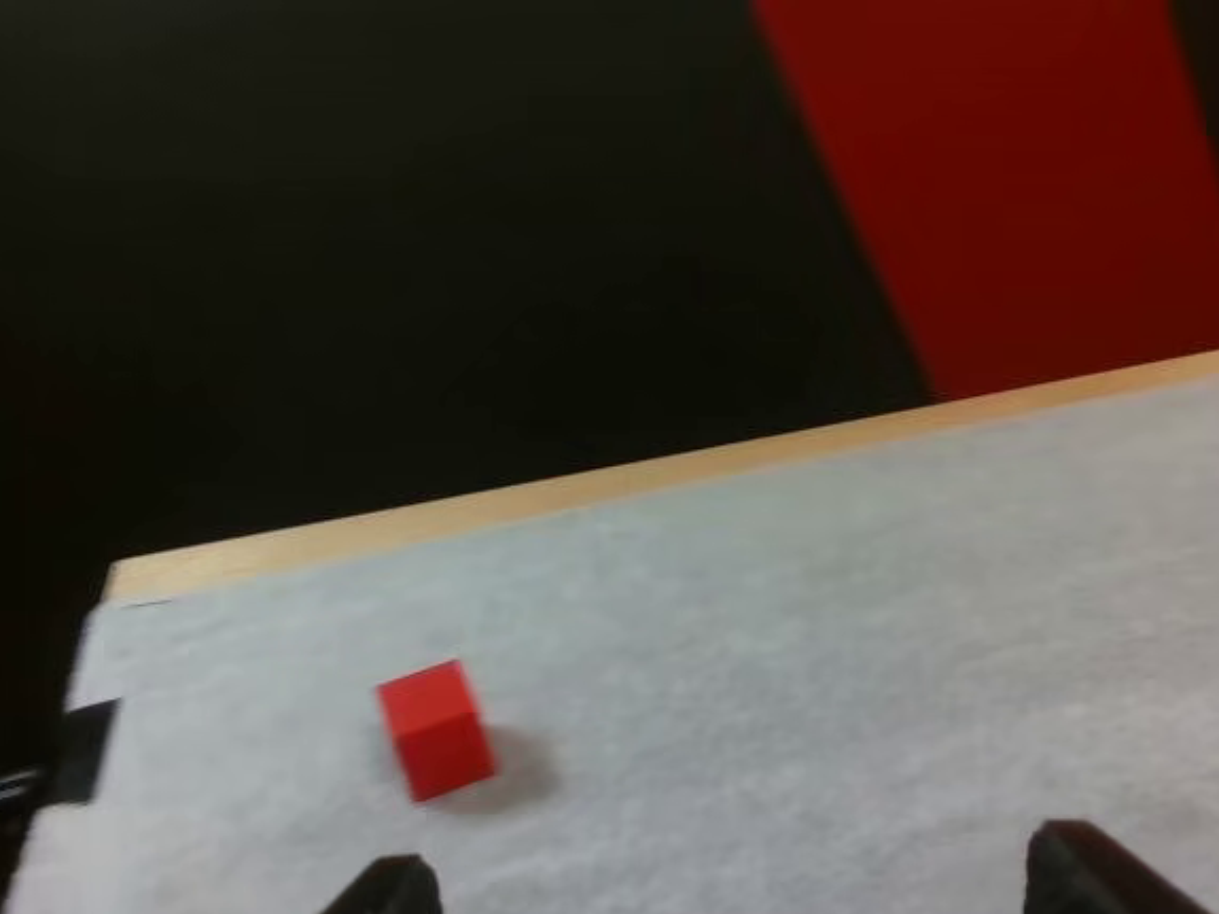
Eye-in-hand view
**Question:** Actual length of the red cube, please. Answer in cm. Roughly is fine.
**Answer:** 5 cm

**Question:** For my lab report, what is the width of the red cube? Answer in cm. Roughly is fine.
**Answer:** 3 cm

